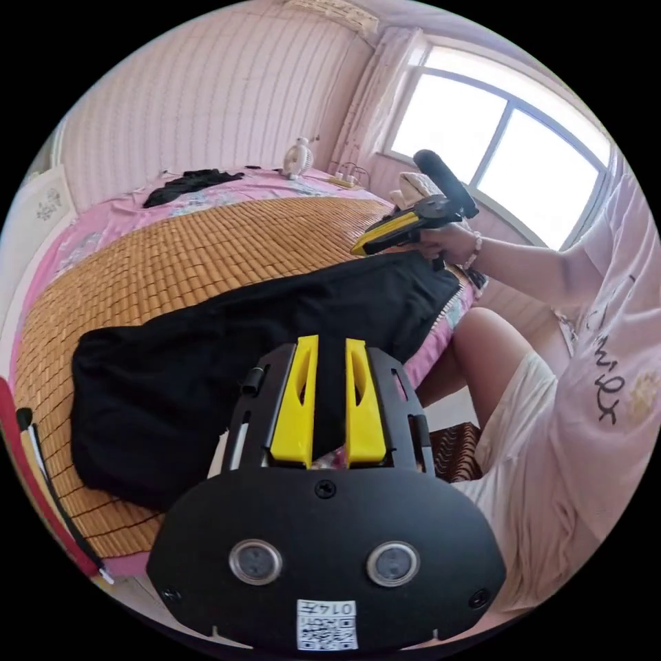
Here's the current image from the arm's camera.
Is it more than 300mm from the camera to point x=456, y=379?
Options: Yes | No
Yes
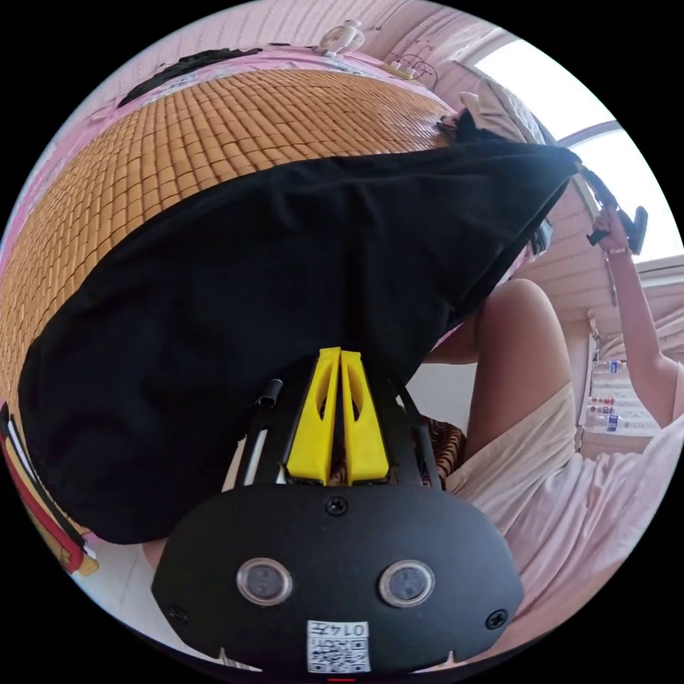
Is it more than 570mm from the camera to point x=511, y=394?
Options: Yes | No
No
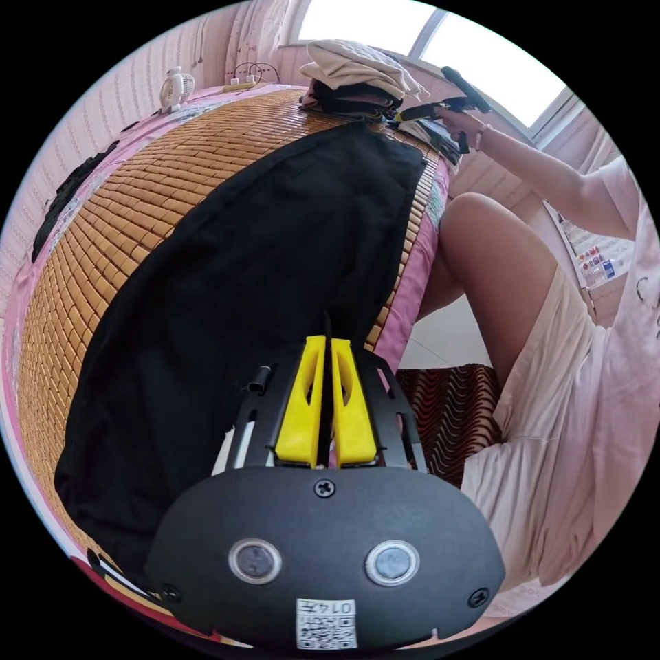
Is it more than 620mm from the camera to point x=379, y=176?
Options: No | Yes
No
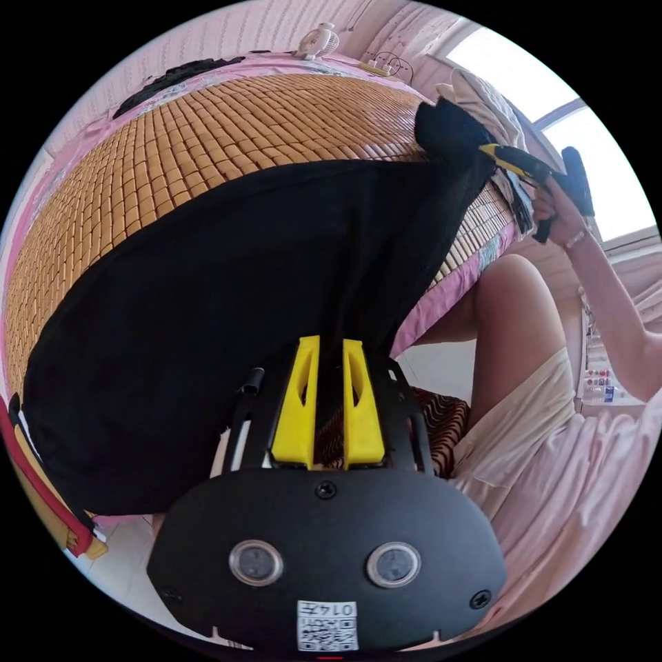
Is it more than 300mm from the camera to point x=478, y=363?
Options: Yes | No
Yes
